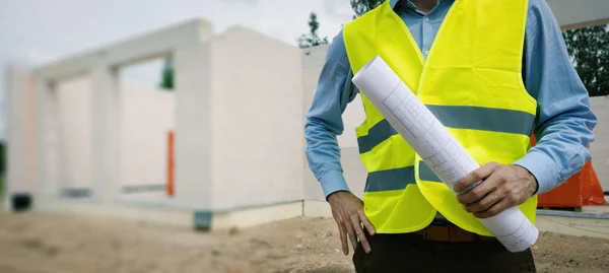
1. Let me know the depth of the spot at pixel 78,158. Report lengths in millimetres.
1193 millimetres
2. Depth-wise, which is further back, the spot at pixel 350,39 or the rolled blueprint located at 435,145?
the spot at pixel 350,39
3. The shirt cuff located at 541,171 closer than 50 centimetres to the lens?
no
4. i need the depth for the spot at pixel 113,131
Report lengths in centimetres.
122.2 centimetres
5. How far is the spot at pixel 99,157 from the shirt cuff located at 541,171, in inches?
42.8 inches
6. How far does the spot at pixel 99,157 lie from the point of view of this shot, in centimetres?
119.8 centimetres
